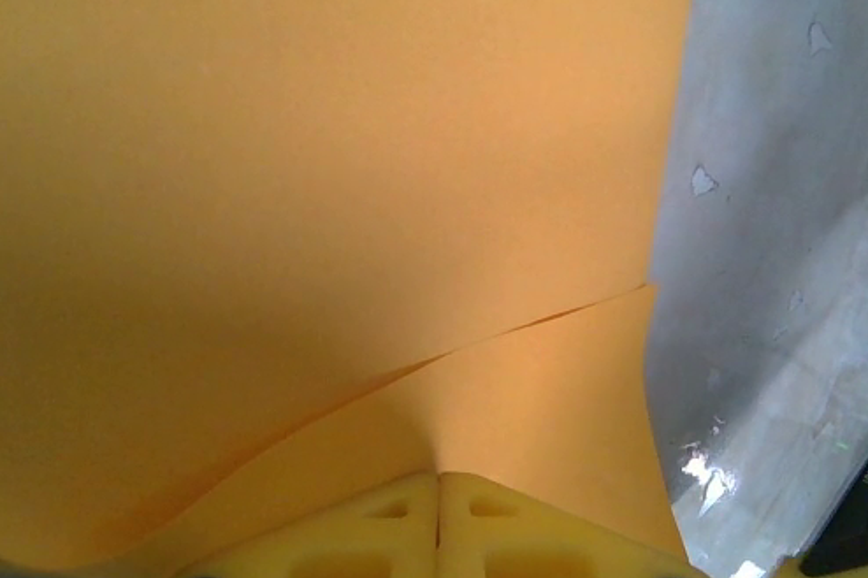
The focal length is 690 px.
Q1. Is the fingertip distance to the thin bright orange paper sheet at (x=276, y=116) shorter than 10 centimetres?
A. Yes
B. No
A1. A.

